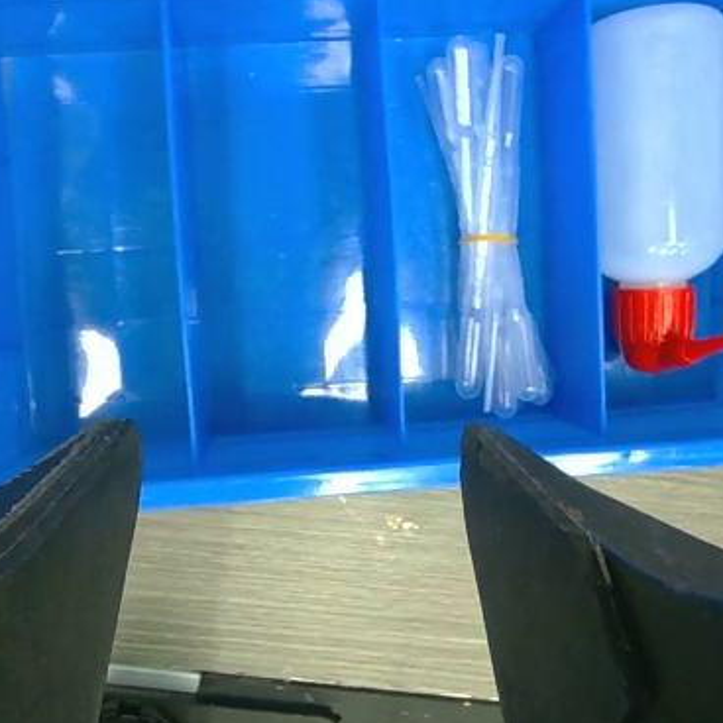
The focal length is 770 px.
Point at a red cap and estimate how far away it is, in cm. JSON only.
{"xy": [657, 319], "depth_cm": 32.0}
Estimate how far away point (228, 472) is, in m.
0.283
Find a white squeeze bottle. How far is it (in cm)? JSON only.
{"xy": [661, 55], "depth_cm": 30.3}
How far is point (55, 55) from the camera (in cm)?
34.2
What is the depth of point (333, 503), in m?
0.367
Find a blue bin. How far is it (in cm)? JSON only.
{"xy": [181, 201], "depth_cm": 30.4}
